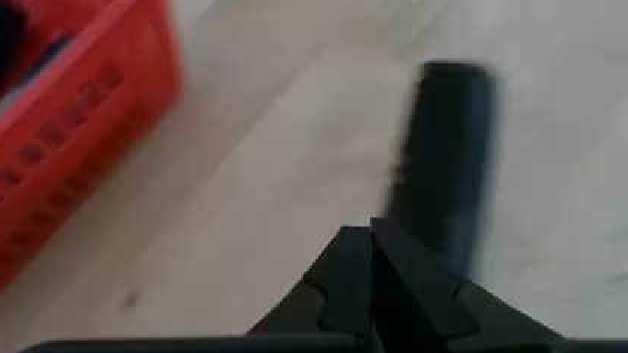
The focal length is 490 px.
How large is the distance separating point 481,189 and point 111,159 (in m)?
0.117

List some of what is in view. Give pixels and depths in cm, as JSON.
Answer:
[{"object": "strip", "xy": [445, 160], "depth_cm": 14.8}]

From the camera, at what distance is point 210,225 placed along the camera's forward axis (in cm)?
15.2

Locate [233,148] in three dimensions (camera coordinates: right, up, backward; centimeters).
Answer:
(-2.7, 0.9, -16.1)

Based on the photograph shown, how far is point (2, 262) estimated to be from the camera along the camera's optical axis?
141 millimetres

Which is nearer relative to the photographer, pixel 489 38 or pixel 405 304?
pixel 405 304

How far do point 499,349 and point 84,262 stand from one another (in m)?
0.139

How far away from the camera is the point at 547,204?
5.64 inches

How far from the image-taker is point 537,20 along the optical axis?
16.7 cm

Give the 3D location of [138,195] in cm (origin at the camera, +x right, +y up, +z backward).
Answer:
(-5.7, -0.6, -15.9)

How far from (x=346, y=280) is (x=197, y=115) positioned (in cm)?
10.9

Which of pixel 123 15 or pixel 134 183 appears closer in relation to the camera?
pixel 123 15

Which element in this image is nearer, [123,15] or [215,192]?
[123,15]

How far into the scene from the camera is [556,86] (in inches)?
6.18

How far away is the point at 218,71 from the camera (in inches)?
6.83

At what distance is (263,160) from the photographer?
0.159 metres

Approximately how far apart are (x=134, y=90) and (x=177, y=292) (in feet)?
0.202

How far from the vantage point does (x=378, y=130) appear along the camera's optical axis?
6.22 inches
